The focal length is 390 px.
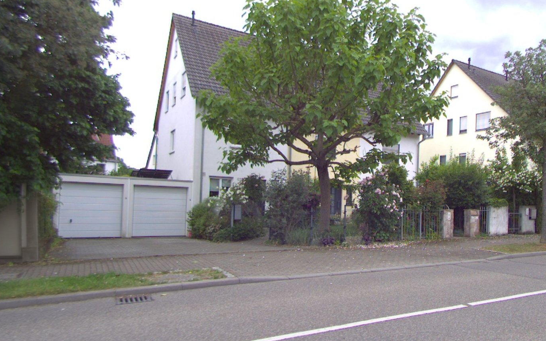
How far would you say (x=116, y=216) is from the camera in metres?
18.0

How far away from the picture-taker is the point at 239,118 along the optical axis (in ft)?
44.4

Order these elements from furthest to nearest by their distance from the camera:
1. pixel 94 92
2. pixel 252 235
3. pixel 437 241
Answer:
pixel 252 235 → pixel 437 241 → pixel 94 92

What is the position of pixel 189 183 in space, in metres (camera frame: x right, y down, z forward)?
(-3.88, 0.63, 19.25)

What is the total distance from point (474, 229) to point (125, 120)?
12932 millimetres

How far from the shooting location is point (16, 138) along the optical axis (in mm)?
9225

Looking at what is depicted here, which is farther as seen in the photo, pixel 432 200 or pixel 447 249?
pixel 432 200

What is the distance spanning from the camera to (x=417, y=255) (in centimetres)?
973

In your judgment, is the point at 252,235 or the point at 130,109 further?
the point at 252,235

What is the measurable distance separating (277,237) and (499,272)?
7.13 meters

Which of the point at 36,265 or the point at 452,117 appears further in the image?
the point at 452,117

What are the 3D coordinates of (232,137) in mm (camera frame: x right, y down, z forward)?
(-1607, -1272, 16428)

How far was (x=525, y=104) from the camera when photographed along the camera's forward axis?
12.6 meters

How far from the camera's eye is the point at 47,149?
40.3 ft

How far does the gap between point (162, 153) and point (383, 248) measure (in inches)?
747

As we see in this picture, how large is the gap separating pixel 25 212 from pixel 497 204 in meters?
16.0

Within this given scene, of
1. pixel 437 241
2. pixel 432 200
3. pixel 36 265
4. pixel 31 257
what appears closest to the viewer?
pixel 36 265

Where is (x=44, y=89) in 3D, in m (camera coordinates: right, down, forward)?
(-5.18, -1.75, 9.81)

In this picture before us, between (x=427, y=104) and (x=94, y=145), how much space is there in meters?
9.45

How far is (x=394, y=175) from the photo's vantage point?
15940 mm

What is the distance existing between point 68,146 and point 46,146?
2.79 m

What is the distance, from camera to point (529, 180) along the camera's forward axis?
1575cm

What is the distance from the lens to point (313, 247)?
35.4ft
